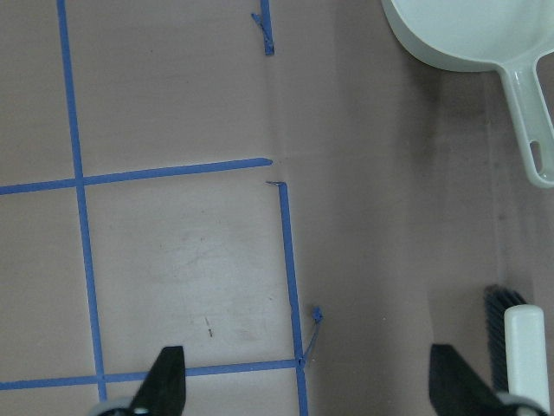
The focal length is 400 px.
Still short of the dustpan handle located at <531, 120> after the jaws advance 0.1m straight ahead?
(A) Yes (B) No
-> (A)
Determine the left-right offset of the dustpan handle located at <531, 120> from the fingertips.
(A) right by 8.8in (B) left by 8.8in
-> (A)
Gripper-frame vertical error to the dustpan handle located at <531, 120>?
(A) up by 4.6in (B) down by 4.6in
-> (A)
